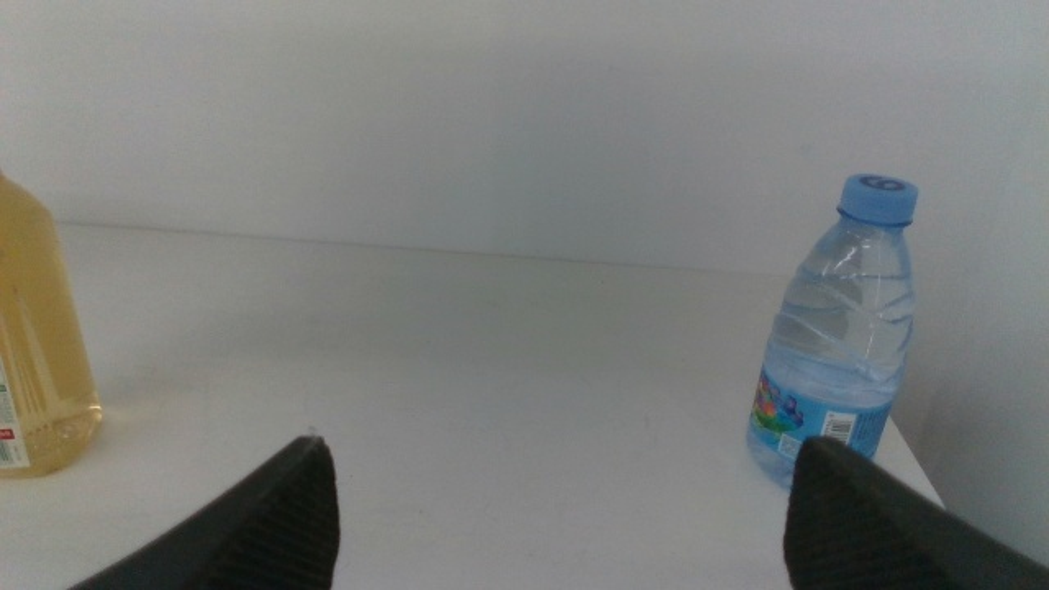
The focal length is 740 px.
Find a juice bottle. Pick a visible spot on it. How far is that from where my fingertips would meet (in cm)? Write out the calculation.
Where the fingertips would meet: at (559, 499), depth ≈ 11.9 cm
Juice bottle: at (35, 335), depth ≈ 35.6 cm
Forward = object depth − fingertip depth = 35.6 − 11.9 = 23.7 cm
Right of the fingertips ≈ -23.7 cm
Down from the fingertips ≈ -1.5 cm
Total distance = √(forward² + right² + down²) = √(23.7² + (-23.7)² + (-1.5)²) = 33.6 cm
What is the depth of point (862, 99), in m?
0.573
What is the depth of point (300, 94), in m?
0.592
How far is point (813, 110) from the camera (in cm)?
57.9
